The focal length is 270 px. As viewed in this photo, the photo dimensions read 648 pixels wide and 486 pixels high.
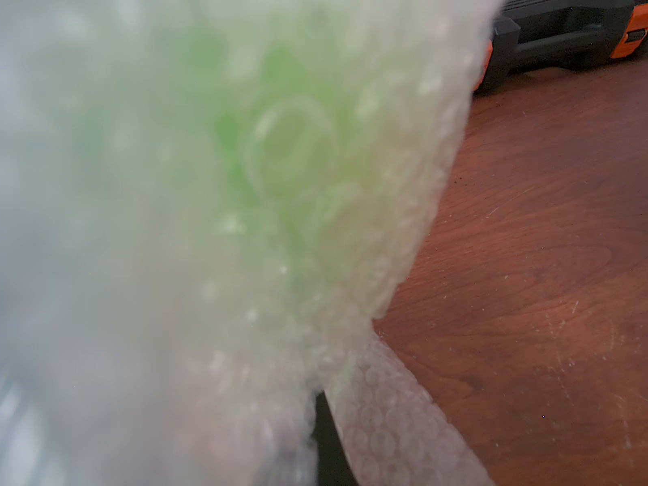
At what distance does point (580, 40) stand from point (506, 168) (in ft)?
0.782

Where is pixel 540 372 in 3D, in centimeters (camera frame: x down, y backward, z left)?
(5.9, -14.3, -10.6)

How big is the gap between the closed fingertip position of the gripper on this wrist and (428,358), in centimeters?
8.4

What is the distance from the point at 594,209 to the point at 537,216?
0.124 feet

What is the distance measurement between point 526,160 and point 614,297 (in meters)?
0.129

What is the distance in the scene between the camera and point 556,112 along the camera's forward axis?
298mm

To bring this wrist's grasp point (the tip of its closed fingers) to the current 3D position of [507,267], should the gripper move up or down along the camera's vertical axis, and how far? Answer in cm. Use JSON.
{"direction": "up", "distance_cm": 3.5}

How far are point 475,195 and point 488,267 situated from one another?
70mm

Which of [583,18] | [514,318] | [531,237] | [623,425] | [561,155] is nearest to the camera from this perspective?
[623,425]

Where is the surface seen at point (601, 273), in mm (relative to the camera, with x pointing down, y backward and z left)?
(17, -174, -163)

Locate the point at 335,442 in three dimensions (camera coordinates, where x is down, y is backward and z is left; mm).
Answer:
(48, -71, -3)

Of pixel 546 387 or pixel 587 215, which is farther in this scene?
pixel 587 215

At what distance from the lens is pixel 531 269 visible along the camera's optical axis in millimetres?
180

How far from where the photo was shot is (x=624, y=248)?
0.184 metres

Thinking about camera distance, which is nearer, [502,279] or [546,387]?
[546,387]

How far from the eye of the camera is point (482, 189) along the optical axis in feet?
0.762

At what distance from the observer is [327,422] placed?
3.05 inches

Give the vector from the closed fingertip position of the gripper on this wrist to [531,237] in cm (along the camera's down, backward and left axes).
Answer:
(-5.3, -10.1, -14.7)

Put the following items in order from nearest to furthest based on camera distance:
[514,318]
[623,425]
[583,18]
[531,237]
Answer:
[623,425]
[514,318]
[531,237]
[583,18]

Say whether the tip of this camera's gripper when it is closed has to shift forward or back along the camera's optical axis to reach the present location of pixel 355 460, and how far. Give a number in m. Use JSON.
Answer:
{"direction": "back", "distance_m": 0.028}

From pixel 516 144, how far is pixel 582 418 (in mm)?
222

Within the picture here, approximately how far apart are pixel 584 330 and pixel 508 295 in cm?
3.5

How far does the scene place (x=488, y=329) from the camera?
0.158 m

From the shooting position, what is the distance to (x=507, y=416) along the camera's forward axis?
133mm

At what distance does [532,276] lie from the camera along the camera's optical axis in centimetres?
17.8

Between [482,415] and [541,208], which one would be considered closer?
[482,415]

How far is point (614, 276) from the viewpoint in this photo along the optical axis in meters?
0.172
